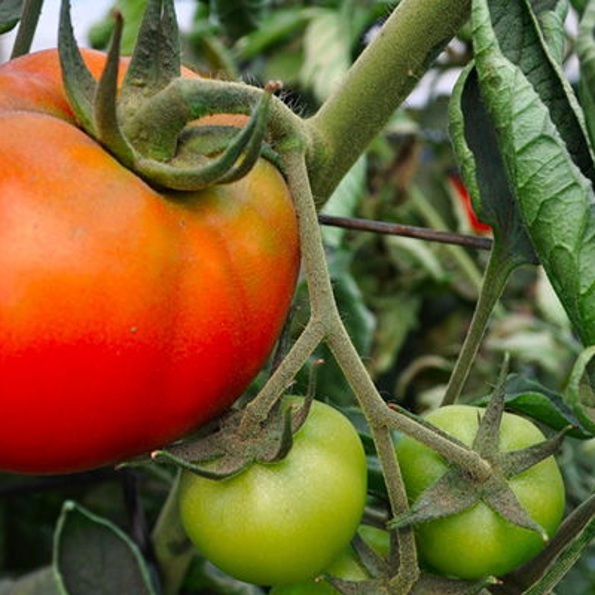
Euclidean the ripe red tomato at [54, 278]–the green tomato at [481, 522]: 110 mm.
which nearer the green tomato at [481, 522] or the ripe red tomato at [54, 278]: The ripe red tomato.
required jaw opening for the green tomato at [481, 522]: 35 mm.
